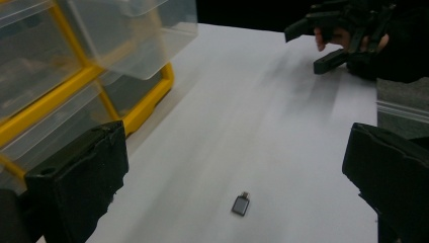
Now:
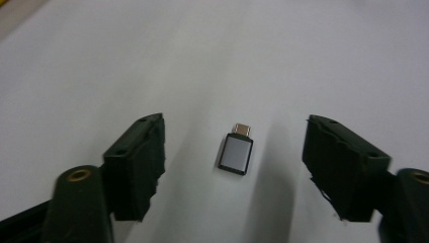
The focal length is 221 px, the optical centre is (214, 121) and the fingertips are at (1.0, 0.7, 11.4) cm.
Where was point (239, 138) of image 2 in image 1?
[242, 198]
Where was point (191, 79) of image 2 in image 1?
[224, 167]
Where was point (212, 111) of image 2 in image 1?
[232, 184]
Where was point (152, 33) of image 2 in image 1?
[206, 141]
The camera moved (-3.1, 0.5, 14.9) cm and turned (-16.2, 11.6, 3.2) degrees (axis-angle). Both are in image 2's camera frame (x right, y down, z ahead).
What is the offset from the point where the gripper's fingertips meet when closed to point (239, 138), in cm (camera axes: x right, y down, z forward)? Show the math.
Same point in image 1: (242, 198)
Lens distortion: small
Without the rotation = (242, 198) rotated by (16.2, -11.6, -3.2) degrees = (199, 132)
Shift in x = 199 − 239 = -40 px
Pixels from centre = 199 − 214 = -15 px
Depth = (focal length × move right − pixels from centre × move ahead) ÷ shift = (221 × (-3.1) − (-15) × 14.9) ÷ (-40) = (-685.1 − (-223.5)) ÷ (-40) = -461.6 ÷ (-40) = 11.5 cm
Right of the camera = (x − centre x) × depth ÷ focal length = (239 − 214) × 11.5 ÷ 221 = 1.3 cm
Down from the camera = (y − centre y) × depth ÷ focal length = (138 − 121) × 11.5 ÷ 221 = 0.9 cm
From the fingertips = (right, down, depth) − fingertips = (1.3, 0.9, 11.5) − (1.0, 0.7, 11.4) = (0.3, 0.2, 0.1) cm
Is that point where the fingertips would close? yes
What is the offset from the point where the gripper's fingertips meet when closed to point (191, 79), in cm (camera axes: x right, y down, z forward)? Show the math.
Same point in image 1: (224, 167)
Lens distortion: small, but there's too little parallax to triangulate reliably
Depth ≈ 14.0 cm
Right of the camera = (x − centre x) × depth ÷ focal length = (191 − 214) × 14.0 ÷ 221 = -1.5 cm
Down from the camera = (y − centre y) × depth ÷ focal length = (79 − 121) × 14.0 ÷ 221 = -2.7 cm
From the fingertips = (right, down, depth) − fingertips = (-1.5, -2.7, 14.0) − (1.0, 0.7, 11.4) = (-2.5, -3.4, 2.6) cm
Is that point where the fingertips would close? no
